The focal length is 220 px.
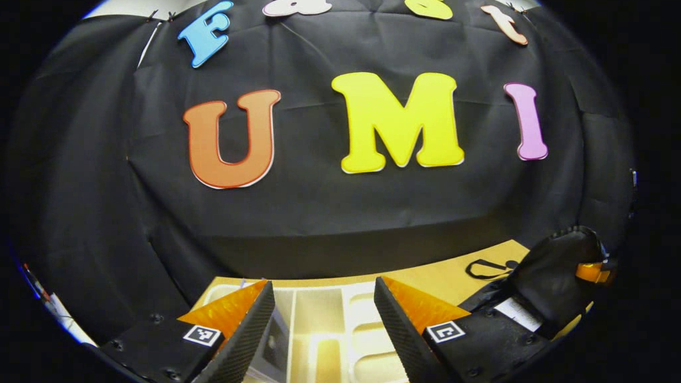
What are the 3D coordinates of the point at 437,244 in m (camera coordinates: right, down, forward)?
(0.301, 0.184, 0.589)

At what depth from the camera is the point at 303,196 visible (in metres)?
0.53

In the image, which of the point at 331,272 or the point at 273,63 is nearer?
the point at 273,63

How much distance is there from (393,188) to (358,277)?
313mm

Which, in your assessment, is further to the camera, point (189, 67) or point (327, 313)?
point (189, 67)

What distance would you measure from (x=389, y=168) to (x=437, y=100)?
262 millimetres

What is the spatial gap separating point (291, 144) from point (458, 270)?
25.58 inches

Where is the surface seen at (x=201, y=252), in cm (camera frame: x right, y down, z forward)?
(-45.0, 22.6, 56.0)

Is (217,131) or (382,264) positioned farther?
(382,264)

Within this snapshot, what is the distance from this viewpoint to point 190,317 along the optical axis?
2.54 inches

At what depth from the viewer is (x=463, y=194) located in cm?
55.7

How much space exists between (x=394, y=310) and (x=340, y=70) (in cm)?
57.0

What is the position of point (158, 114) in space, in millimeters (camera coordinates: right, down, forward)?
(-567, -278, 444)

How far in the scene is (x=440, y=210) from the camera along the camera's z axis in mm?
561

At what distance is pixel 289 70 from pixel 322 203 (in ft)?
1.36

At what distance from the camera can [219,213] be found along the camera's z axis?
0.52 meters

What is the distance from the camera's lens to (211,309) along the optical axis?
80 mm

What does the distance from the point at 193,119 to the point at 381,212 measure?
60.9 cm

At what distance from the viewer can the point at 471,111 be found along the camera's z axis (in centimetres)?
50.5

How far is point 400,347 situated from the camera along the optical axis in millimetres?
71

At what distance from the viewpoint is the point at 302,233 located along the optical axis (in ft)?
1.80
